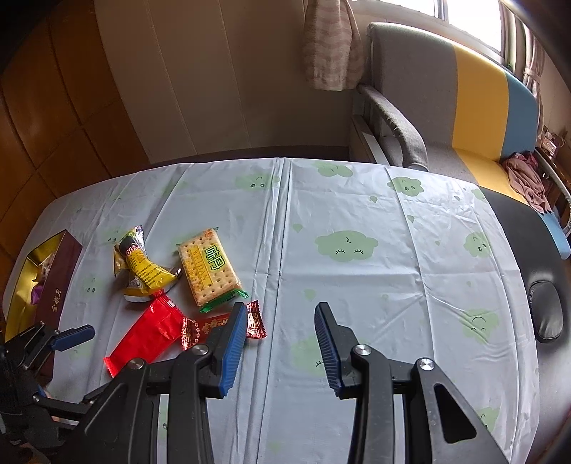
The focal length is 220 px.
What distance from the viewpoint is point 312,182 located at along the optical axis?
310 millimetres

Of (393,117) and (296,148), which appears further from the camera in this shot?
(296,148)

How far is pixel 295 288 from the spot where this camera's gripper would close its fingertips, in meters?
0.09

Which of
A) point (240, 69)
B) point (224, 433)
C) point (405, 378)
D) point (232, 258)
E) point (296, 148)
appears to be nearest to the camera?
point (405, 378)

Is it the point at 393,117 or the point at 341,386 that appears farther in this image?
the point at 393,117

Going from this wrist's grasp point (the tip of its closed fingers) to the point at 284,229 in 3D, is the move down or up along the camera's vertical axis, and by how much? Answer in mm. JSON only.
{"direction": "up", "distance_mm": 60}

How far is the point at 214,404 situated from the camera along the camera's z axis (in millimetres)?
155

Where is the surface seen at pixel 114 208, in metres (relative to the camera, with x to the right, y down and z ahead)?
(-0.335, -0.083, 0.343)

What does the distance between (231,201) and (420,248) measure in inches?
10.20

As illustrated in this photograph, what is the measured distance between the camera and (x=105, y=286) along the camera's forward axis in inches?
9.37

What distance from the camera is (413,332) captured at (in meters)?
0.18

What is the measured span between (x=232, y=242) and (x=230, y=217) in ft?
0.14

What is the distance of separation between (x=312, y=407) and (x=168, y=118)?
1526 millimetres

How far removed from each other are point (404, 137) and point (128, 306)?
2.077 ft

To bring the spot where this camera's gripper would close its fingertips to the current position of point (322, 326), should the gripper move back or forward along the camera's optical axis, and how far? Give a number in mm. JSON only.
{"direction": "back", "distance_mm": 30}

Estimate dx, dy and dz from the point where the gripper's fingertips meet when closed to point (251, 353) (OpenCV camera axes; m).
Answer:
(-0.028, 0.059, 0.055)

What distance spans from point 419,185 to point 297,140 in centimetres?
104.0

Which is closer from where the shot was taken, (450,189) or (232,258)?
(232,258)

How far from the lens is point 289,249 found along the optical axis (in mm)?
247

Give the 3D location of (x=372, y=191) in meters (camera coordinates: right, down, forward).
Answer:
(0.133, -0.084, 0.291)

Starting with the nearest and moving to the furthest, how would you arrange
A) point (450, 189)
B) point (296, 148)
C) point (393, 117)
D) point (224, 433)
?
point (224, 433) → point (450, 189) → point (393, 117) → point (296, 148)

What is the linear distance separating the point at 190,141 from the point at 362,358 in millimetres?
1511

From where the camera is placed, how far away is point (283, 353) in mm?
183

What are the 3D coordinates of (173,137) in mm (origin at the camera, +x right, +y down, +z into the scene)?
(-715, -745, 1197)

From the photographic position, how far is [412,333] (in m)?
0.18

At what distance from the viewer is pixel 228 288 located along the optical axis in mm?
205

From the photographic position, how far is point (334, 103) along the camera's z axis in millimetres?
946
